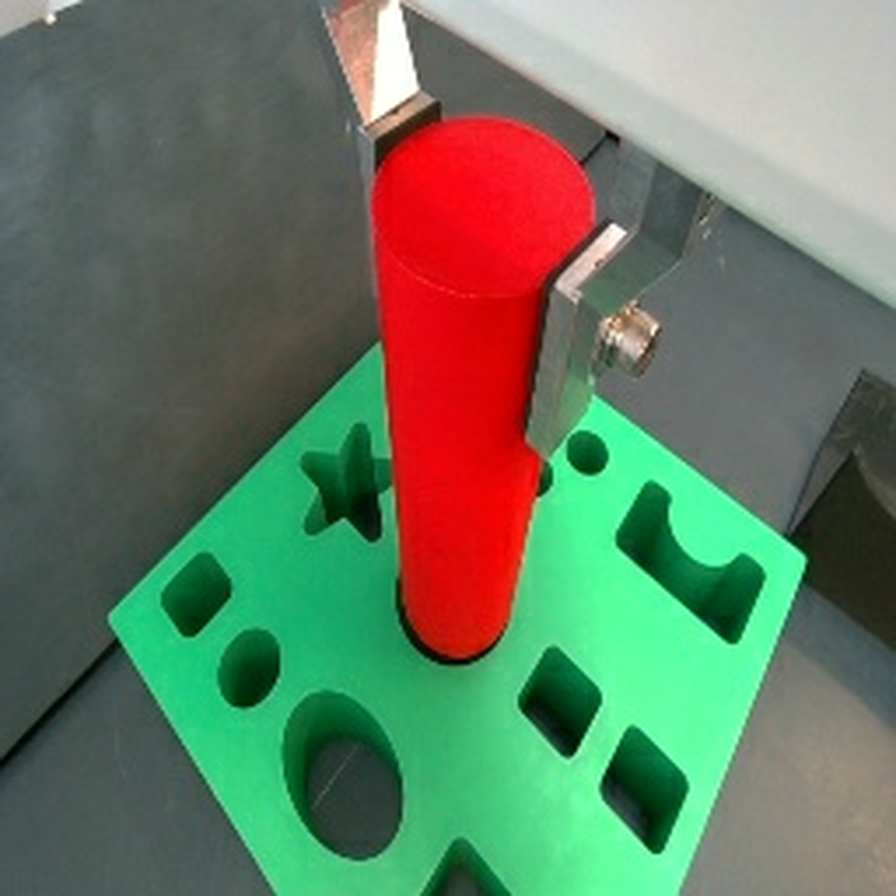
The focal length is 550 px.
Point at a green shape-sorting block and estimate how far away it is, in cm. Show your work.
Location: (593, 747)
Edges: (180, 547), (729, 758)
Size in the image = sqrt((729 - 180)**2 + (758 - 547)**2) = 588 px
Physical size ~ 24.7 cm
Distance from the camera = focal length * physical size / size in the image = 550 * 24.7 / 588 = 23.1 cm
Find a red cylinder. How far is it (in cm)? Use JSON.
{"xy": [470, 215], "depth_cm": 11.9}
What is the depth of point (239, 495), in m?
0.271
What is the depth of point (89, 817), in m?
0.251
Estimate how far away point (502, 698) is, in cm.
22.4
